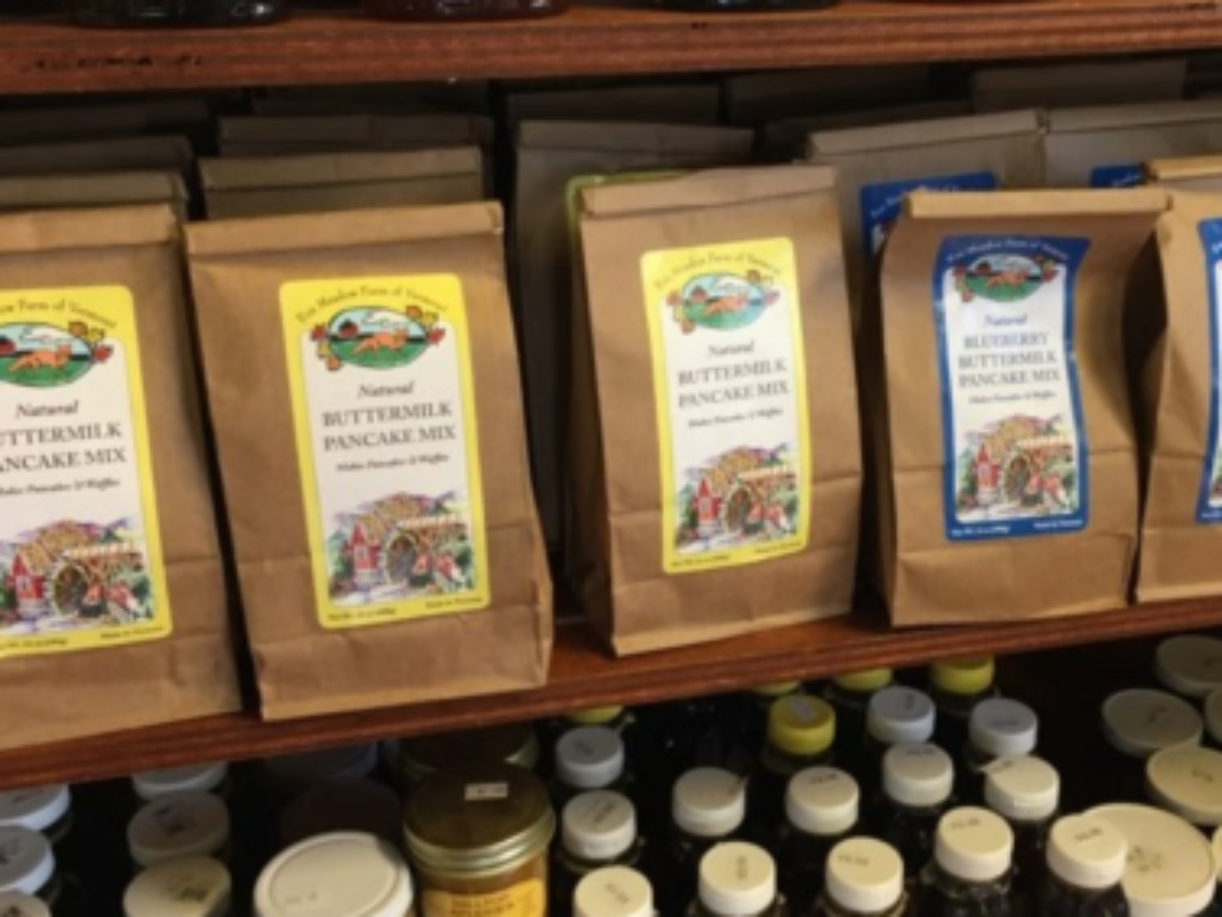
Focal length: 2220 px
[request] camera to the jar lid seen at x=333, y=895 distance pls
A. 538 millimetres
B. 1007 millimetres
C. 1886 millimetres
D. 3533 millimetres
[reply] B
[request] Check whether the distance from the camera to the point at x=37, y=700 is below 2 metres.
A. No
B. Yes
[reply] B
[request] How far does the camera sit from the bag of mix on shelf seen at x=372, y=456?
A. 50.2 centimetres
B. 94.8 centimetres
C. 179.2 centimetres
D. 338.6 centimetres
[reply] B
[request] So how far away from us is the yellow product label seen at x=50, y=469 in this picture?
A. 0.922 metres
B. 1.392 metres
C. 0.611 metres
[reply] A
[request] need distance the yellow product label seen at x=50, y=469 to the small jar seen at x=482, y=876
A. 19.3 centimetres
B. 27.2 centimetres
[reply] B
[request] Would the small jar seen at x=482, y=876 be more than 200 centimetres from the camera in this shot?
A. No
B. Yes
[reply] A
